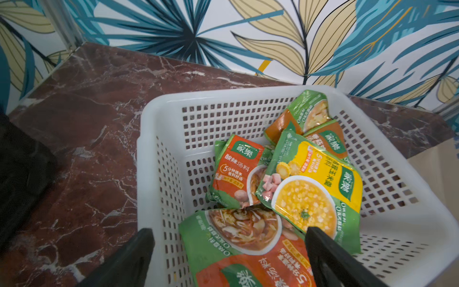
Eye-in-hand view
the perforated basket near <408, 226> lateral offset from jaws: Right by 24.6 cm.
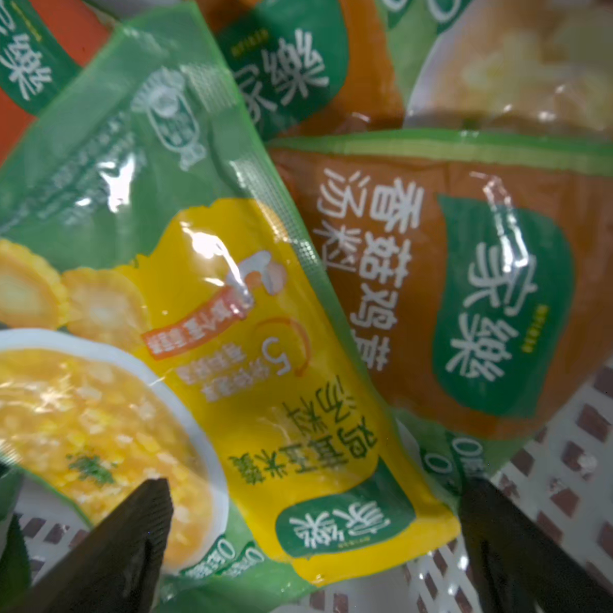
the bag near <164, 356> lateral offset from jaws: Left by 3.9 cm.
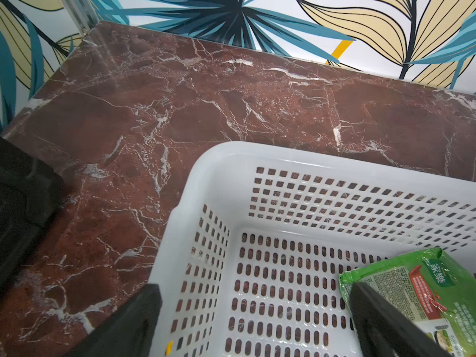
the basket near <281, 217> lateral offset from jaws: Right by 3.1 cm.
